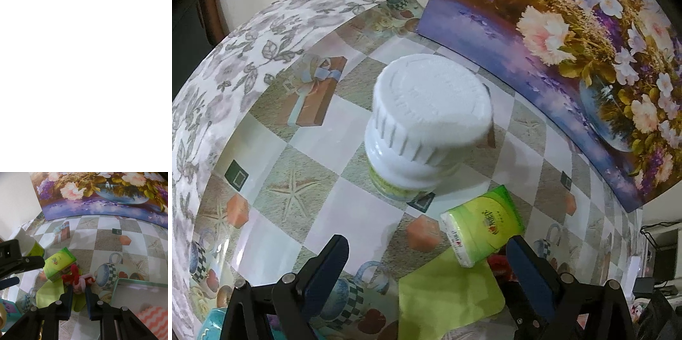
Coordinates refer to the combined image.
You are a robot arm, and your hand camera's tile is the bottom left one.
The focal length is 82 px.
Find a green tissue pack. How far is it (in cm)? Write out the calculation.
Position in the image: (59, 267)
Edges: (45, 274), (72, 254)
Apparent size = sqrt((72 - 45)**2 + (274 - 254)**2) = 34 px
Physical size ~ 6.3 cm
Depth = focal length * physical size / apparent size = 82 * 6.3 / 34 = 15.2 cm
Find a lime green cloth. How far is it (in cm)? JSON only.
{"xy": [50, 291], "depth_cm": 14.9}
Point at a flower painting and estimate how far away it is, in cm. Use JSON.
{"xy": [103, 198], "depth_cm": 17.6}
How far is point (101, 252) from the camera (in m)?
0.163
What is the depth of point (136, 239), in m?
0.150
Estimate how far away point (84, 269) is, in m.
0.159
